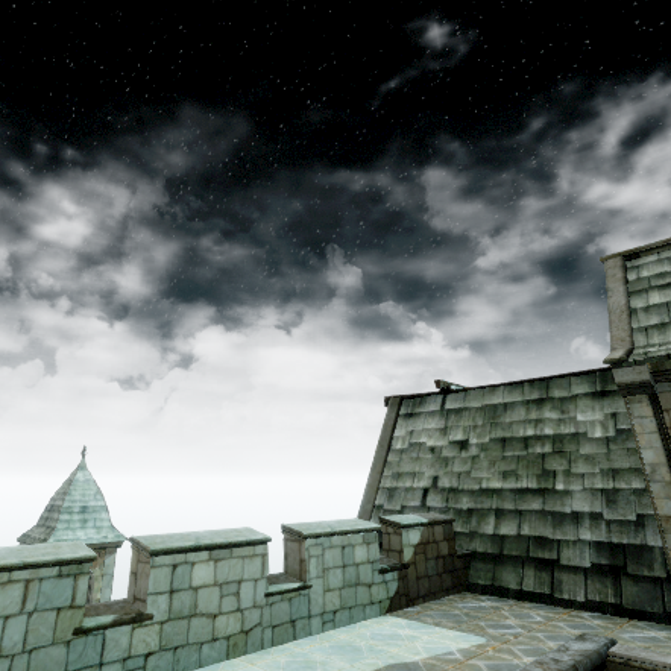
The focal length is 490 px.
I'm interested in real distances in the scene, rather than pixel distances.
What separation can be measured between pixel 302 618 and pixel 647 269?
11521 mm

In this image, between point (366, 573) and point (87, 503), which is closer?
point (366, 573)

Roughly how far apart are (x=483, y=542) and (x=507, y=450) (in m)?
2.77

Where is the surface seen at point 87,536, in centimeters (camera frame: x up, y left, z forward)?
(-1381, 1748, 3391)

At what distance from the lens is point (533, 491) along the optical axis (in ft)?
46.5

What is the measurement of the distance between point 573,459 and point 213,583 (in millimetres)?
10120

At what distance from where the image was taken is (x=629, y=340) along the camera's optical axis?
11966mm

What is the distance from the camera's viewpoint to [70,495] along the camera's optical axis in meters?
34.5

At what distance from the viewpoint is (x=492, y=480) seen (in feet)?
49.5

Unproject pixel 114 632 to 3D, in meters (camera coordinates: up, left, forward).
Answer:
(-4.01, 3.07, 6.87)

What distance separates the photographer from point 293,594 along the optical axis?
9.33 meters

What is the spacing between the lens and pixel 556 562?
12.7m

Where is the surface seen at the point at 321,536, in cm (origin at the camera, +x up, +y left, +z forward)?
(-389, 38, 1015)

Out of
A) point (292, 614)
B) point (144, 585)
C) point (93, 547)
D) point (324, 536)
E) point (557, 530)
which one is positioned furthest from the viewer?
point (93, 547)

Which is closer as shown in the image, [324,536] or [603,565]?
[324,536]

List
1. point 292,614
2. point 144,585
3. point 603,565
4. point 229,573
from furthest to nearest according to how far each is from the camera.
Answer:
point 603,565 → point 292,614 → point 229,573 → point 144,585

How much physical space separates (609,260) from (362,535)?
32.1ft

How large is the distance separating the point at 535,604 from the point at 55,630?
1011cm

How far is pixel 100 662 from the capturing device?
22.0ft

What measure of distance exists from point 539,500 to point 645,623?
11.0ft

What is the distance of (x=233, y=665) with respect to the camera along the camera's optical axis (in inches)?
311

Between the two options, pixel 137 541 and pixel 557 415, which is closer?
pixel 137 541

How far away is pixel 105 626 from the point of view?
676cm
